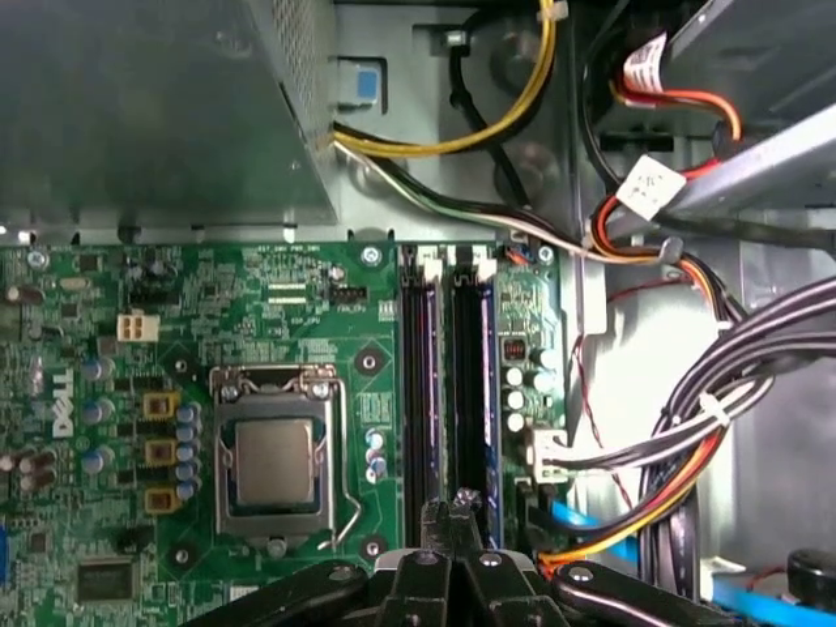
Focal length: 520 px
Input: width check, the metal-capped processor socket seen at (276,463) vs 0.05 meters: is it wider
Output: no
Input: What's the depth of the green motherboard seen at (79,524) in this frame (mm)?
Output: 202
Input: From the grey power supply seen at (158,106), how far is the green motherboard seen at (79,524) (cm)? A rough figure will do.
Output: 18
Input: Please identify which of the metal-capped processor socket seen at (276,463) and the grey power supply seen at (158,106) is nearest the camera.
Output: grey power supply
